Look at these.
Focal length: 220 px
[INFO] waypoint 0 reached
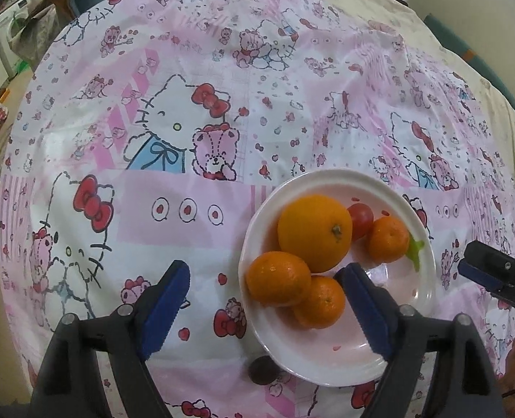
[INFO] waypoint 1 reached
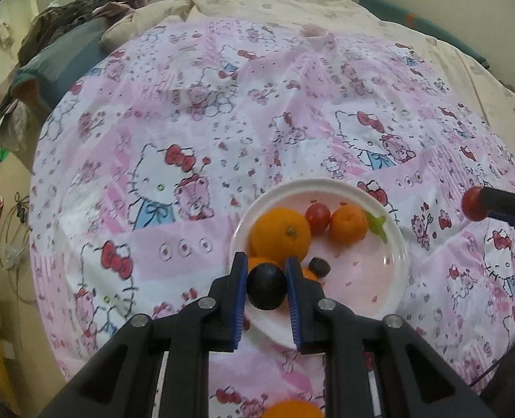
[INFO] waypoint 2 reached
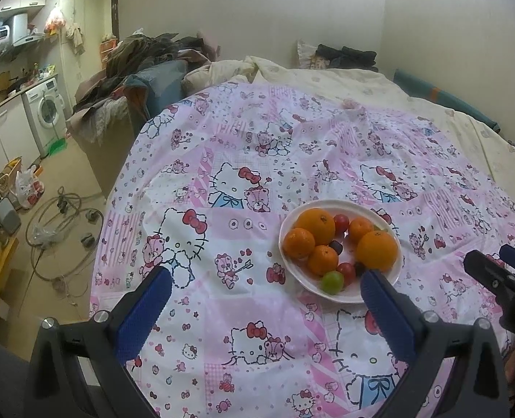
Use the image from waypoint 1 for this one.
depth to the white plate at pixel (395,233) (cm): 22.9
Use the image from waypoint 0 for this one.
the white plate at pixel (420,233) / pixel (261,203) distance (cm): 17.2
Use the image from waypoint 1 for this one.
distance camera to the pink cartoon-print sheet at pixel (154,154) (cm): 28.9
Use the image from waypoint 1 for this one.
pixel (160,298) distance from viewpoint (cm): 19.9
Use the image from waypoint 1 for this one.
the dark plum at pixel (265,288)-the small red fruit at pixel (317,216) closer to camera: dark plum
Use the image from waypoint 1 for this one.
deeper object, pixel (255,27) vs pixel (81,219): pixel (255,27)
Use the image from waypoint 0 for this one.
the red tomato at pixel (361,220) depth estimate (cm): 18.7
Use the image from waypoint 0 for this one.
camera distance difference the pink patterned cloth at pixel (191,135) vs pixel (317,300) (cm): 5.2
